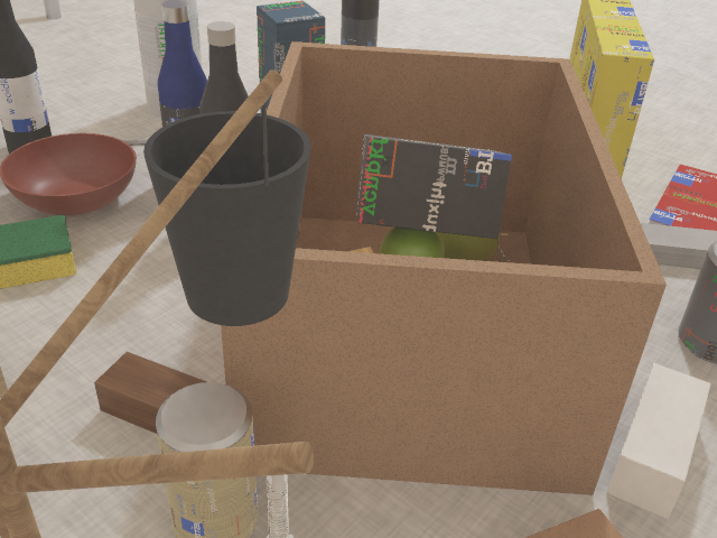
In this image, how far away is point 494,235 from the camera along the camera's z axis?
0.657 meters

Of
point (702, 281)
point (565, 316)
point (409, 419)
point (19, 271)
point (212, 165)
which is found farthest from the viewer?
point (19, 271)

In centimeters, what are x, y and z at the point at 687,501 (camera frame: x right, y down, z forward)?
(27.2, 19.2, 64.1)

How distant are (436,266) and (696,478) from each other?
0.330 m

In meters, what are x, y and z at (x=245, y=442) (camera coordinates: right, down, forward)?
(-0.077, 0.119, 0.532)

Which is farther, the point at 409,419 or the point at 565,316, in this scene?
the point at 409,419

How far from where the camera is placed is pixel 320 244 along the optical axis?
913 mm

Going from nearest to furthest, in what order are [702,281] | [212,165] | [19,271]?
[212,165] → [702,281] → [19,271]

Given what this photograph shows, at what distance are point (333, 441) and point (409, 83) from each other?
16.37 inches

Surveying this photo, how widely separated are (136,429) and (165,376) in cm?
5.2

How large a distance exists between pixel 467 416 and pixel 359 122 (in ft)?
1.332

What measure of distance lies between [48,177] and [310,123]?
36.3cm

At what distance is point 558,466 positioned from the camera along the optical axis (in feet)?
2.046

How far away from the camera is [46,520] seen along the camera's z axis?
0.601 metres

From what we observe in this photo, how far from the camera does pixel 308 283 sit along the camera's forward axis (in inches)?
20.81

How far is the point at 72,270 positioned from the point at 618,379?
1.903ft

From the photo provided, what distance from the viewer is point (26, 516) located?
9.75 inches

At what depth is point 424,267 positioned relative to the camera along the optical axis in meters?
0.516

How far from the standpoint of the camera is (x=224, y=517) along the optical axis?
55.6 centimetres

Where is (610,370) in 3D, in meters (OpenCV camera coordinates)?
(0.181, 0.073, 0.559)

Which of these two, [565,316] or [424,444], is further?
[424,444]

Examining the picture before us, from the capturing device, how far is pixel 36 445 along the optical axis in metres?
0.659

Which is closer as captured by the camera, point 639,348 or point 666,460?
point 639,348
